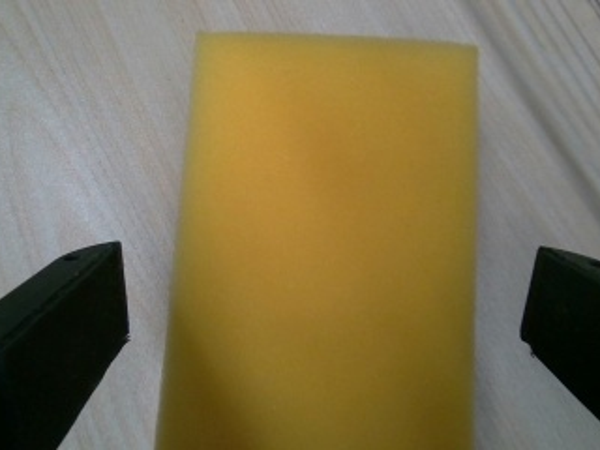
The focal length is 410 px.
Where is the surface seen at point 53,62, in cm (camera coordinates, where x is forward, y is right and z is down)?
(13.1, -8.2, -5.4)

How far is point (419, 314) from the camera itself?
9.6 cm

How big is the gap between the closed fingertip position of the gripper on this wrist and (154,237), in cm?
5.0

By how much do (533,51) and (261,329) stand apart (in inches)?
4.89

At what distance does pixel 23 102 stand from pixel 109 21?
0.128 feet

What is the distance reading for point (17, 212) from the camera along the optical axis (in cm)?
12.4

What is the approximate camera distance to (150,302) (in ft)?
0.40

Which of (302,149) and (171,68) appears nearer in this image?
(302,149)

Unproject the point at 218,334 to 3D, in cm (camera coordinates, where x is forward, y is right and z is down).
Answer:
(9.4, -1.9, 2.5)

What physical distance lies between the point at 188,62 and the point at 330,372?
104 millimetres

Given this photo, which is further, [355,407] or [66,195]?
[66,195]

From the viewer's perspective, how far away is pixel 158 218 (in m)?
0.12

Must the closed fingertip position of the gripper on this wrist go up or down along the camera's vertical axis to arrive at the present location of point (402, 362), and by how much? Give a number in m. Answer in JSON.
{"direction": "down", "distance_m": 0.025}

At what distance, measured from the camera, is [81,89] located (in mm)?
130

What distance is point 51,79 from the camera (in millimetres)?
130

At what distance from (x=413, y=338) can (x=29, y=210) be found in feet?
0.39

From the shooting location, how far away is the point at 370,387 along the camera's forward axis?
9.3cm

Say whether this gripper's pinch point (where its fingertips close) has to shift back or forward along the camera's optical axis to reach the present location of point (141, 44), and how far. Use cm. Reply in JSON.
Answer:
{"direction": "forward", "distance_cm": 1.9}

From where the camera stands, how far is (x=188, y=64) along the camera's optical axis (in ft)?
0.43

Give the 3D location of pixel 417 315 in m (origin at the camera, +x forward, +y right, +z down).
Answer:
(0.096, 0.027, 0.021)

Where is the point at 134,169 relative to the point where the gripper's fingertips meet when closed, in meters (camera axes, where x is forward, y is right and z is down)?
(0.014, -0.056, -0.024)

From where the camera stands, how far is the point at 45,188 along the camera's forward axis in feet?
0.41

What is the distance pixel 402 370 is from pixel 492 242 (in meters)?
0.06

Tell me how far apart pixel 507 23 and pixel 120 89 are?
0.13m

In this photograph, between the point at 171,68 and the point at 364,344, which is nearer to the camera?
the point at 364,344
